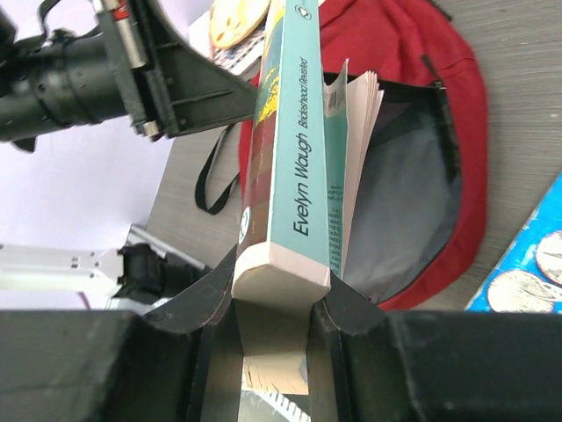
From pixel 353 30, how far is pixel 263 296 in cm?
44.7

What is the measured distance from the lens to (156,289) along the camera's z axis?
0.552 m

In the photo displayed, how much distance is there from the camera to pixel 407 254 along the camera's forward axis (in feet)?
1.275

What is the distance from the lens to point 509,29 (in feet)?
1.205

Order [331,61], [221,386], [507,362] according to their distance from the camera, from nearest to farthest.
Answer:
[507,362], [221,386], [331,61]

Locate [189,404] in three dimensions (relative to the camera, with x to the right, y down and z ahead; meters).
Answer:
(-0.016, 0.034, 0.060)

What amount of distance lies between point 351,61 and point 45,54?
0.335 m

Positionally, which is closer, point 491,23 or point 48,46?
point 48,46

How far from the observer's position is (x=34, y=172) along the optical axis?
68.9 centimetres

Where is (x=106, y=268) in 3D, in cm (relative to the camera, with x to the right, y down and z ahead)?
(-26.0, 8.6, 50.6)

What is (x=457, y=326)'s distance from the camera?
1.33 inches

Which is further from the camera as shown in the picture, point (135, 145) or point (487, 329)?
point (135, 145)

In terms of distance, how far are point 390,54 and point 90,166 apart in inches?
26.01

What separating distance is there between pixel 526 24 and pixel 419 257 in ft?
0.882

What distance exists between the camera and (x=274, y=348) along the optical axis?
0.104 meters

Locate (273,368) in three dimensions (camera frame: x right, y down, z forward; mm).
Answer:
(-3, 53, 115)

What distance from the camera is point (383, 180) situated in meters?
0.422

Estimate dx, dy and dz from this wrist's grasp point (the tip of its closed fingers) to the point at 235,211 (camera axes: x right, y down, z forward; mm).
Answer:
(-79, -17, 456)

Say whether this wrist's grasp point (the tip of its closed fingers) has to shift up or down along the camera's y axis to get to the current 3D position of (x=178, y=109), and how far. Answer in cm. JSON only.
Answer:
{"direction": "up", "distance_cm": 9.2}

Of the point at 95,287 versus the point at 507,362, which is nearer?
the point at 507,362

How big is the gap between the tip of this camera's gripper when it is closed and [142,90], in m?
0.160

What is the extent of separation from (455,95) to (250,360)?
358 millimetres

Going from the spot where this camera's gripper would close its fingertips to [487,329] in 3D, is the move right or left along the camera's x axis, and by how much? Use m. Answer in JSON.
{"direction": "right", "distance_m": 0.023}

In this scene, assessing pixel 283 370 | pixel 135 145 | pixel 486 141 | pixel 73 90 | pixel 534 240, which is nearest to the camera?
pixel 283 370

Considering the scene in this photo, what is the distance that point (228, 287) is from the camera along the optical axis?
96 mm

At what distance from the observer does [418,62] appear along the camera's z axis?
0.390 m

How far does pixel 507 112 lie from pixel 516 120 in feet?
0.043
